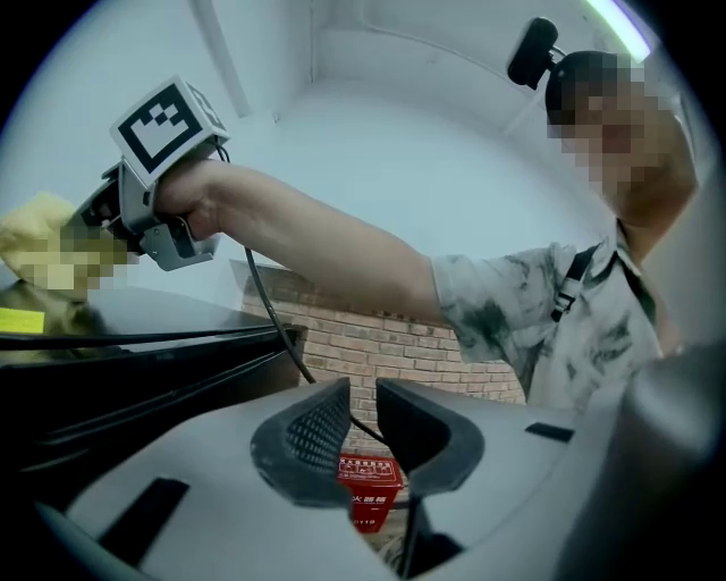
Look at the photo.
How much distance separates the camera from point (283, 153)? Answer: 68.7 centimeters
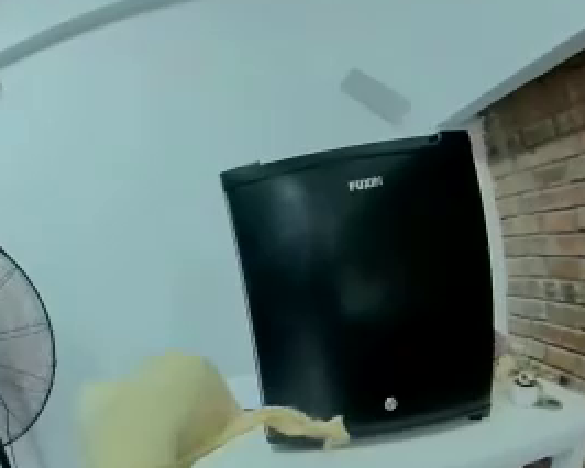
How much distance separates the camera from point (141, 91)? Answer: 113.0 centimeters
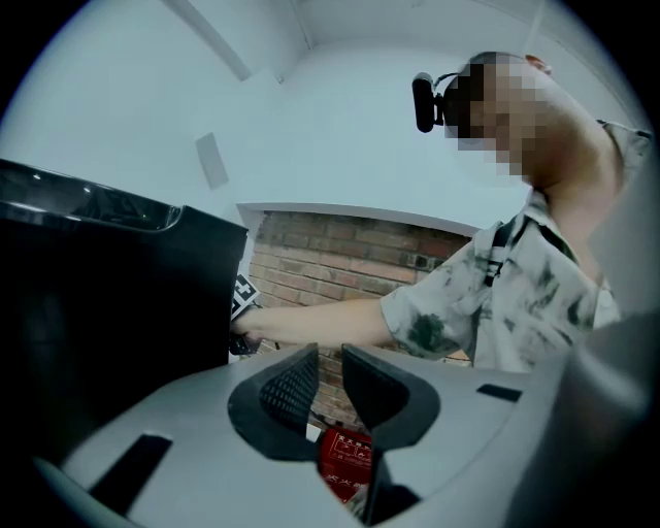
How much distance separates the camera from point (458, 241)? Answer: 47.3 centimeters
